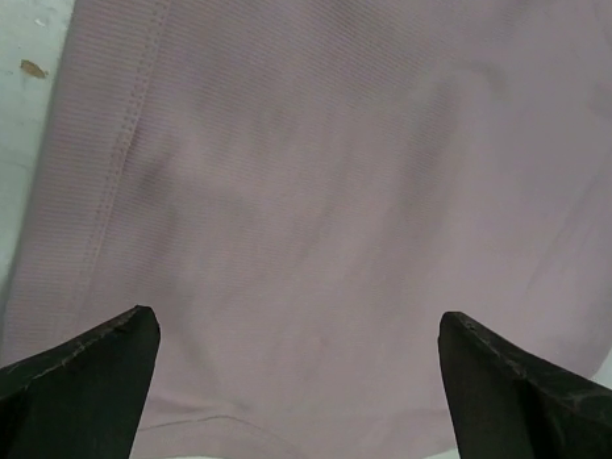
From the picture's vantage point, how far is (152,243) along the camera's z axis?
19.5 centimetres

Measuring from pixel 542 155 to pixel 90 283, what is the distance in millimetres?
256

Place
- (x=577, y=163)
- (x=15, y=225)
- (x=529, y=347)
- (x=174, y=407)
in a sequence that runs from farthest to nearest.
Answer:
1. (x=529, y=347)
2. (x=577, y=163)
3. (x=174, y=407)
4. (x=15, y=225)

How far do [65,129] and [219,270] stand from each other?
8.2cm

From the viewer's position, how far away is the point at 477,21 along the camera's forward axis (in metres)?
0.234

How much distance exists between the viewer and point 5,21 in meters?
0.145

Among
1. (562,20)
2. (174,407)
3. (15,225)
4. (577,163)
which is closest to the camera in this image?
(15,225)

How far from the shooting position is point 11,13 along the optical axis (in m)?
0.145

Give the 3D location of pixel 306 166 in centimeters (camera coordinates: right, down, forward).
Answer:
(0.0, -2.6, 21.8)

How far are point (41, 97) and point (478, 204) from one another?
0.223m

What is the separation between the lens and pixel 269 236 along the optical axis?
0.732ft

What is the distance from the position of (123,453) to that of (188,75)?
119 millimetres

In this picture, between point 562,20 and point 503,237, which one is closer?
point 562,20

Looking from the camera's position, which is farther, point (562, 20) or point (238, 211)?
point (562, 20)

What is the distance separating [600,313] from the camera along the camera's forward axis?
46.2 cm

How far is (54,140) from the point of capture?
163 mm

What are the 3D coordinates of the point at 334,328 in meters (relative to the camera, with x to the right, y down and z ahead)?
(0.015, 0.052, 0.272)

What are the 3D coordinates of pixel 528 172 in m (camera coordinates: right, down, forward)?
(0.131, -0.033, 0.305)

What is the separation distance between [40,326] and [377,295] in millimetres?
164

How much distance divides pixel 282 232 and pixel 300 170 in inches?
1.12

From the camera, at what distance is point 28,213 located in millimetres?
168

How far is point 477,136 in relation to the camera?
26.7 centimetres

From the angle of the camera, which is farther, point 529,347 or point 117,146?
point 529,347
